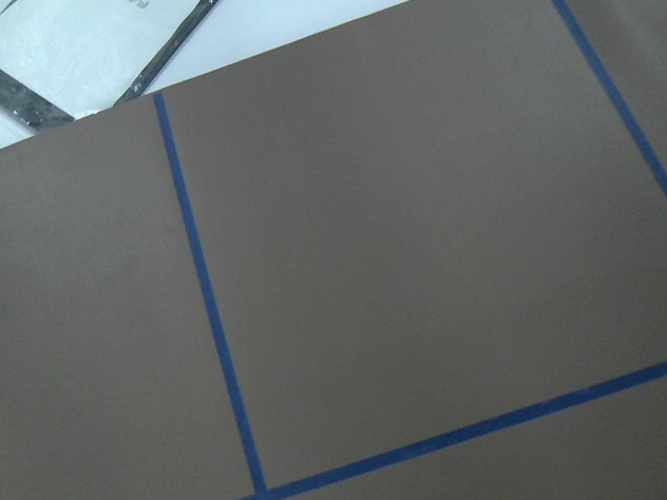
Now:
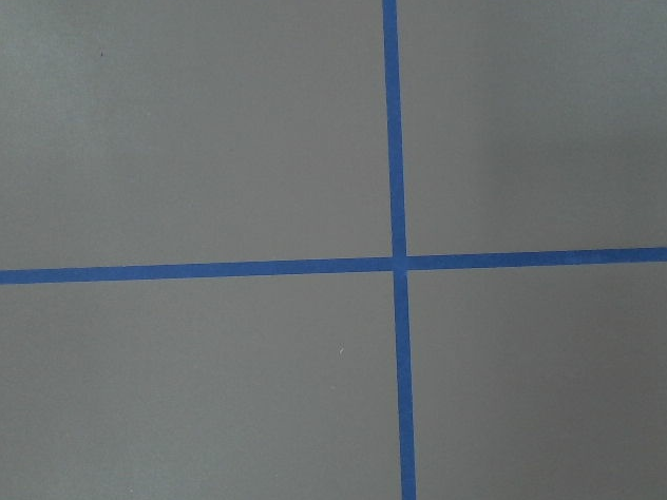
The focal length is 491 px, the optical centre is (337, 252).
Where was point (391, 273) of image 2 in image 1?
out of view
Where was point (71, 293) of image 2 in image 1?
out of view
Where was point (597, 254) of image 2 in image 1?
[427, 444]
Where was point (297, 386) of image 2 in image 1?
out of view
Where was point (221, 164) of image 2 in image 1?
[102, 448]
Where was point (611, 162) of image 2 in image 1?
[415, 359]
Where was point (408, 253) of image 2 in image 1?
[268, 487]
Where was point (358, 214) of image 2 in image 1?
[219, 462]
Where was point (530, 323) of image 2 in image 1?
out of view
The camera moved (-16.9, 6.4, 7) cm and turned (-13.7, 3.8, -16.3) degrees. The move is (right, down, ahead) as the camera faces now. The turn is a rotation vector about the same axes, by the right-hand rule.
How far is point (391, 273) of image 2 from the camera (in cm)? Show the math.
In image 1: out of view, so can't triangulate
Depth: about 34.7 cm
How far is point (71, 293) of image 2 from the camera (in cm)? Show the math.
In image 1: out of view, so can't triangulate
Depth: about 35.3 cm
